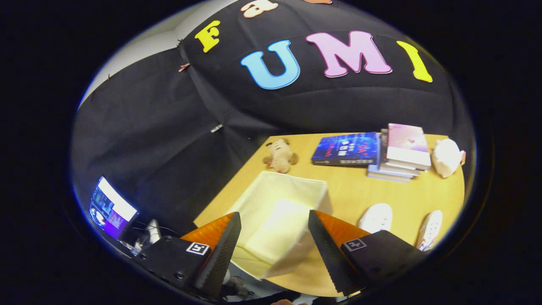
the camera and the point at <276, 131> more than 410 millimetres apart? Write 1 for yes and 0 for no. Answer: 1
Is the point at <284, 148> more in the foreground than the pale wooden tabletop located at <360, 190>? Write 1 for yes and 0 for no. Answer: 0
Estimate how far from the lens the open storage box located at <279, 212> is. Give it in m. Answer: 0.437 metres
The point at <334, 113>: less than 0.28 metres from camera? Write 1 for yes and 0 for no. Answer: 0
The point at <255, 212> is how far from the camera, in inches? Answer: 15.2 inches
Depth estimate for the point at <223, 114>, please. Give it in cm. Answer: 106.4 centimetres
